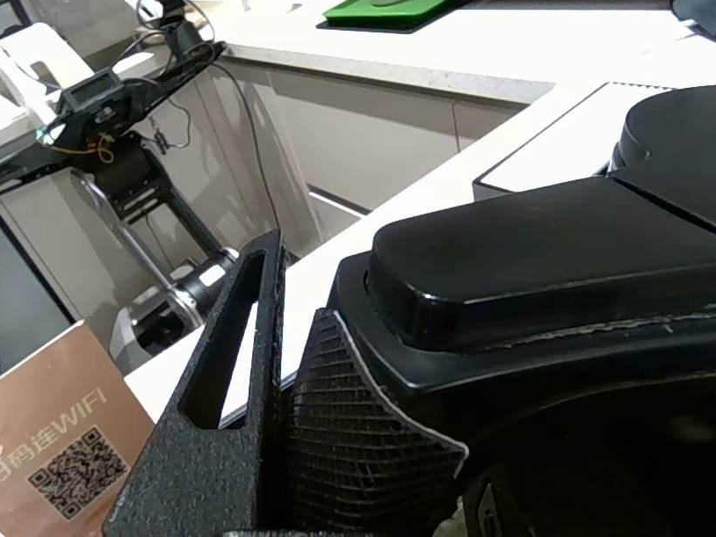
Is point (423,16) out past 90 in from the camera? no
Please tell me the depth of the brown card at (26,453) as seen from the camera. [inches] about 11.7 in
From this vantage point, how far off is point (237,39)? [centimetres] about 139.0 cm
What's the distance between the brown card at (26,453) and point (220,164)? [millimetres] about 1570 mm
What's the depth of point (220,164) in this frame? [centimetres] about 178.6 cm
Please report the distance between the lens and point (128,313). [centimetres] about 171.1 cm
